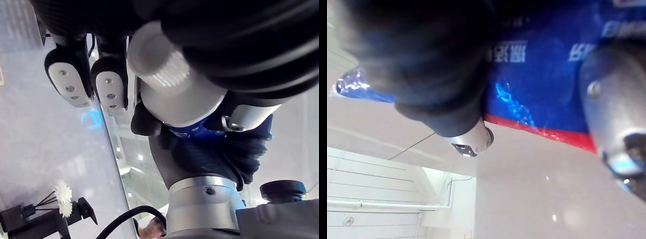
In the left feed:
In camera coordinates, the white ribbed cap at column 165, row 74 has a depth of 7.3 cm.
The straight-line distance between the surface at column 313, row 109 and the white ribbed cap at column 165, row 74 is 120.1 cm.
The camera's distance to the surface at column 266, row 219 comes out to 10.6 cm.
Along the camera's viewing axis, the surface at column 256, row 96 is 6.9 cm out.
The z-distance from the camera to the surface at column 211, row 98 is 8.1 cm.
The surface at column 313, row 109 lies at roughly 97.1 cm from the camera.
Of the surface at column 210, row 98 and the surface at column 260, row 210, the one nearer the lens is the surface at column 210, row 98.
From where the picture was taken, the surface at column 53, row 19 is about 6.6 cm away.
